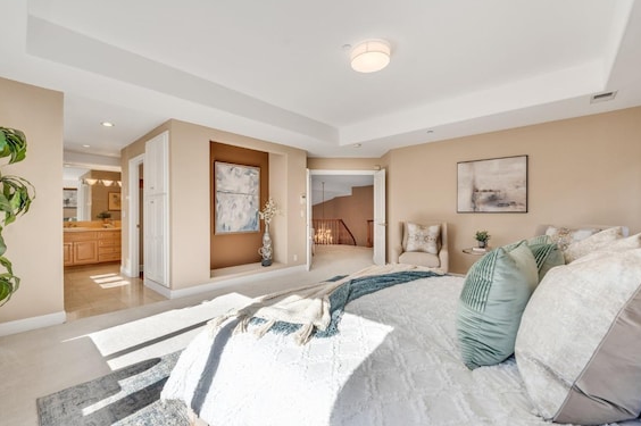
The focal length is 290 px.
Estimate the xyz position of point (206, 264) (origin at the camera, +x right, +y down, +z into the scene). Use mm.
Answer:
(-1728, 771, 4354)

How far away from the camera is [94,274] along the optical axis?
536cm

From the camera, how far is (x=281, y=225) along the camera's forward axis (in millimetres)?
5770

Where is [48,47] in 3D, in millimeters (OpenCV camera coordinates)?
(-2258, -1372, 2343)

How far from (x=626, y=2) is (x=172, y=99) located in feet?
12.7

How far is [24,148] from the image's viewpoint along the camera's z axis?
7.62 ft

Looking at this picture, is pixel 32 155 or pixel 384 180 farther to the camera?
pixel 384 180

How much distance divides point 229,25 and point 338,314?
242 centimetres

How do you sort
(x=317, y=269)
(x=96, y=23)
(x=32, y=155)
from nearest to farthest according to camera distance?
1. (x=96, y=23)
2. (x=32, y=155)
3. (x=317, y=269)

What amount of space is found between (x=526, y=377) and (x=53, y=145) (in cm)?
415

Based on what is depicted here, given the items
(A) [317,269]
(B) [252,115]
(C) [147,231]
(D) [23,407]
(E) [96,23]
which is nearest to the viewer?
(D) [23,407]

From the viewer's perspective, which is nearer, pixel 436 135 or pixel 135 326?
pixel 135 326

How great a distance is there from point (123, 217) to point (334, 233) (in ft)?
23.3

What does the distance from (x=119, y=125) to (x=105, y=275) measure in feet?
9.24

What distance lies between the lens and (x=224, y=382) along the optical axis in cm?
122

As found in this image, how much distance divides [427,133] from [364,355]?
4307 mm

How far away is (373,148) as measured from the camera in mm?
5754

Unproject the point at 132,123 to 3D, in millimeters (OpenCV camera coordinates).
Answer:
(-2785, -1322, 4229)

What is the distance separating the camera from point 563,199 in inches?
168

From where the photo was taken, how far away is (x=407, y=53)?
116 inches

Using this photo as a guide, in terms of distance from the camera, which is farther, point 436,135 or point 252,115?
point 436,135

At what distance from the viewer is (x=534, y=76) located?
3.55 metres

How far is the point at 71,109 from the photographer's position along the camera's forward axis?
3660 mm
